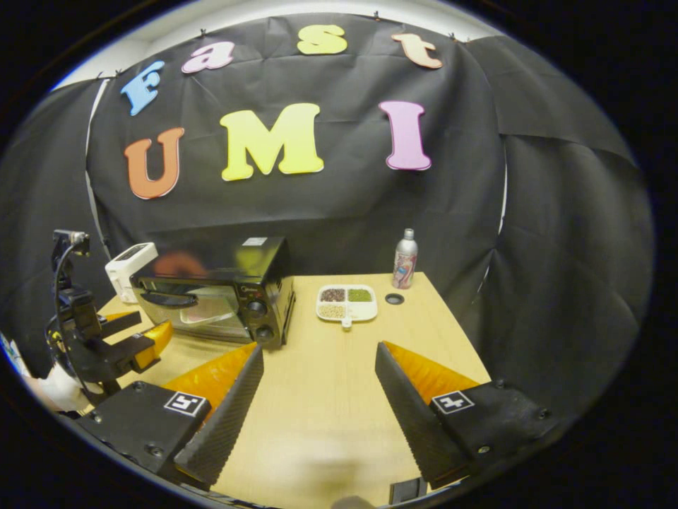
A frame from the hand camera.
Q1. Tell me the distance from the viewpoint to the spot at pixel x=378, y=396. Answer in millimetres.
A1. ~321 millimetres.

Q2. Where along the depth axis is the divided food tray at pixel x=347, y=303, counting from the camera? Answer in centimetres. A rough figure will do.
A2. ~59 centimetres.

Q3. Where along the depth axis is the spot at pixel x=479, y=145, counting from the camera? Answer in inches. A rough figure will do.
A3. ~27 inches.

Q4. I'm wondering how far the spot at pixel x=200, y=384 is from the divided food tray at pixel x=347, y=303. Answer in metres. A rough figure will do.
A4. ~0.52 metres.

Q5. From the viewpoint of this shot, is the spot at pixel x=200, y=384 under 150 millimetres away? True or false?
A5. True.

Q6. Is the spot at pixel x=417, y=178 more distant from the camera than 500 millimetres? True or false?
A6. True.

